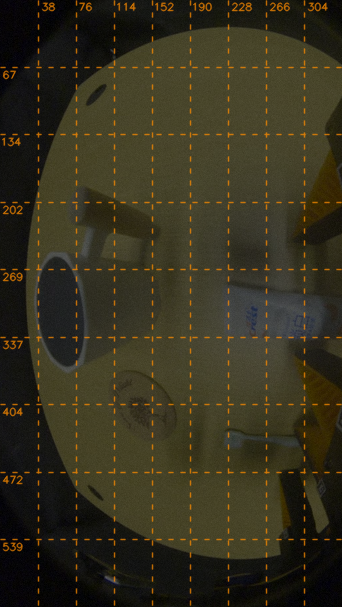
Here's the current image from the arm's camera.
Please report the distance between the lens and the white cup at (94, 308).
11.2 centimeters
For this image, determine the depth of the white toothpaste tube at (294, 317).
11.6 centimeters
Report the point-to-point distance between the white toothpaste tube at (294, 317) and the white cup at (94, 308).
13.4 centimeters
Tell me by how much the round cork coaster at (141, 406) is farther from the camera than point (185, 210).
3.8 centimeters
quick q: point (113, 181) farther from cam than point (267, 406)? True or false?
true
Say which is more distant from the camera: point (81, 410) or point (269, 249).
point (81, 410)
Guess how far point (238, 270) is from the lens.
15.8 centimeters
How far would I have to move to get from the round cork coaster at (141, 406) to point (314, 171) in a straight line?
29.4 centimeters
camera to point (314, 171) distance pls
11.9 centimeters
